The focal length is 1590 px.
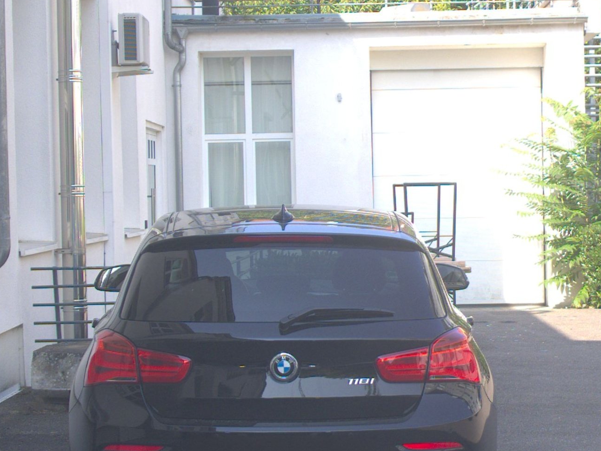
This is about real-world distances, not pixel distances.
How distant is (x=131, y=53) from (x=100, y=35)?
849 mm

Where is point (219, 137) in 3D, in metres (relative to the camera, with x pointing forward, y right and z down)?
(22.42, -1.14, -1.22)

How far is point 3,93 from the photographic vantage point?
11126mm

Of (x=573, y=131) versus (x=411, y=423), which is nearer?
(x=411, y=423)

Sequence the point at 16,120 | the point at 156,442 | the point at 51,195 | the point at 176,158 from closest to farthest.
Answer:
the point at 156,442 < the point at 16,120 < the point at 51,195 < the point at 176,158

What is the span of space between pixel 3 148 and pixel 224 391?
5.58m

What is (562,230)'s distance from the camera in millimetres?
22399

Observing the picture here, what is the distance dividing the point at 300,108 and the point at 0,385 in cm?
1207

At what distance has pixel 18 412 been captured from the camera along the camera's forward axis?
36.0 feet

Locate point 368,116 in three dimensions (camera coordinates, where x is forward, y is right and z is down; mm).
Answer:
(21958, 930, -1495)

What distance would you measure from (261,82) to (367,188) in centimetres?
213

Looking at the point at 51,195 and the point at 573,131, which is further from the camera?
the point at 573,131

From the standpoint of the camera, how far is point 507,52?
22.4 m

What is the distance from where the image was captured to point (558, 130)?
72.8 ft

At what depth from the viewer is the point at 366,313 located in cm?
601

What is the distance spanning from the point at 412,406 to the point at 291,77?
16811 mm

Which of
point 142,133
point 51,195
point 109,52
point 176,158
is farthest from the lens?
point 176,158

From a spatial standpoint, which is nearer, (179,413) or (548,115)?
(179,413)

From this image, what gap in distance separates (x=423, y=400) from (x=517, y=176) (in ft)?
55.3

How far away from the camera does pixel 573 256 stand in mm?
21754

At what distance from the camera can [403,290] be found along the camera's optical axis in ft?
19.8

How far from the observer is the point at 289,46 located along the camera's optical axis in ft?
72.1

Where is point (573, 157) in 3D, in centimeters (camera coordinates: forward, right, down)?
(2181, 376, -93)
